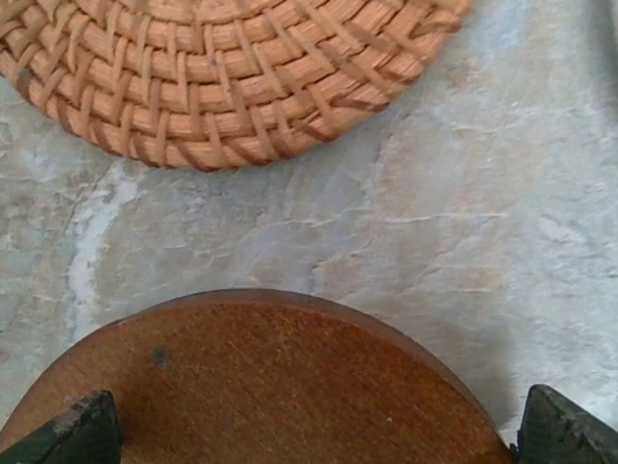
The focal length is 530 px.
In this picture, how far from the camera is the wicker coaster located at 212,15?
about 0.09 m
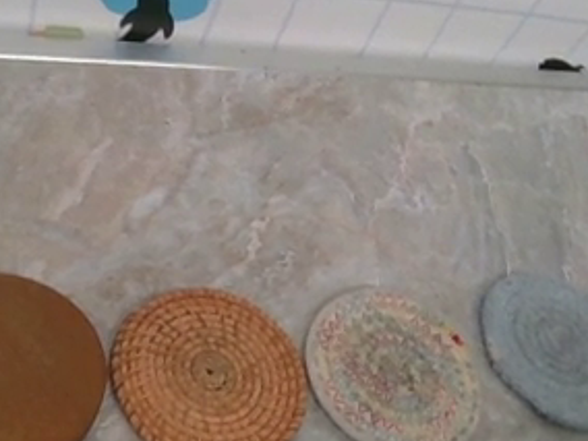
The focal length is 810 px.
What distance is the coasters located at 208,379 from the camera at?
about 0.42 m
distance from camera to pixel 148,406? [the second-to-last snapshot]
about 0.09 m
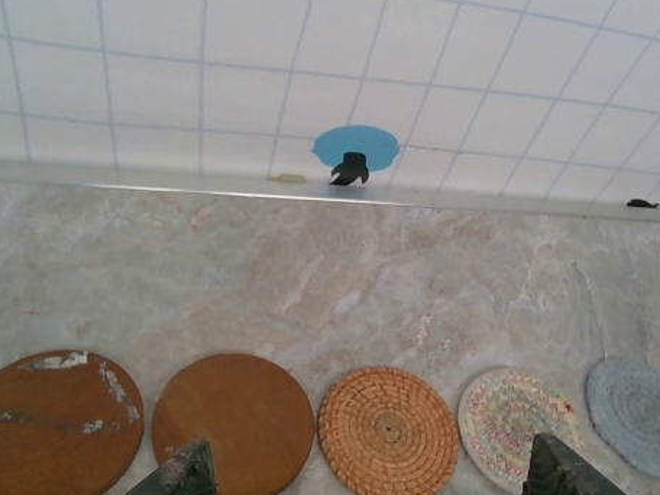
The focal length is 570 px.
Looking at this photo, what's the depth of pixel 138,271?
about 0.47 m
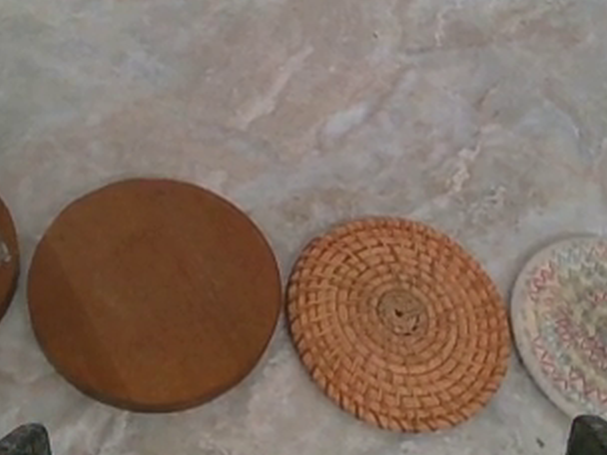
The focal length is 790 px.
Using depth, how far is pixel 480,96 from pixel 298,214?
about 0.15 m
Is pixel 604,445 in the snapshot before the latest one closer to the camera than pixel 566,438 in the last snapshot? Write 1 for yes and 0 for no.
0
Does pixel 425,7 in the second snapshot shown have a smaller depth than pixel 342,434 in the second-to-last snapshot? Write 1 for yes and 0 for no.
0
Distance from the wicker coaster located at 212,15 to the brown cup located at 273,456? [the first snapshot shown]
about 0.08 m
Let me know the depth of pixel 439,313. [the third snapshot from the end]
about 0.52 m
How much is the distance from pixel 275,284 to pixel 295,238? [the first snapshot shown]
about 0.01 m
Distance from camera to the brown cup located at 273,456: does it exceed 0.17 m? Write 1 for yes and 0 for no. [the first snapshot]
0
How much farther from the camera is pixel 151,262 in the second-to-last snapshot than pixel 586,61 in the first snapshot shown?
0.38 m
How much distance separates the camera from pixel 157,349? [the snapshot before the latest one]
about 0.42 m
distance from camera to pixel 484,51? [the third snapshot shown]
about 0.52 m
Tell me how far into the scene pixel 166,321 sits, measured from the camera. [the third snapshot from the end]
about 0.44 m
